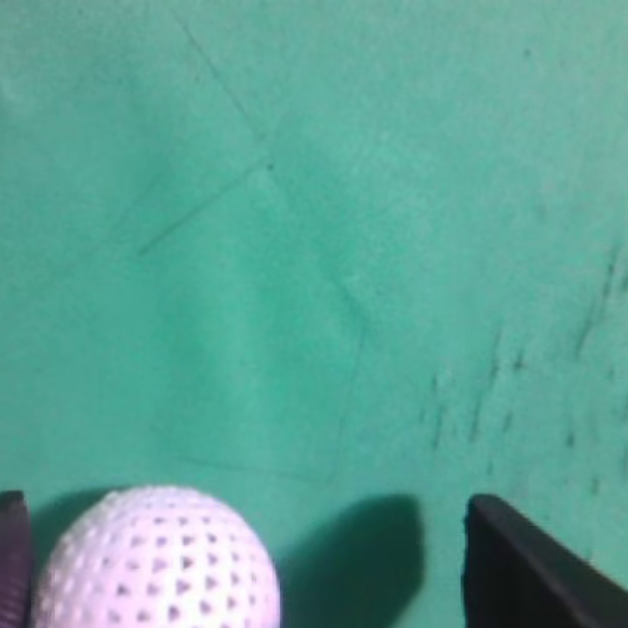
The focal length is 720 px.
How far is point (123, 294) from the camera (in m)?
0.141
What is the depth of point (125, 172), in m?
0.138
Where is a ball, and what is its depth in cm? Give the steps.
Location: (157, 596)
Edge pixels: (34, 598), (280, 598)
Span in the image = 280 - 34 = 246 px
Physical span: about 4.0 cm
Distance from the camera = focal length * physical span / span in the image = 720 * 4.0 / 246 = 11.7 cm
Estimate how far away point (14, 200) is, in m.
0.139
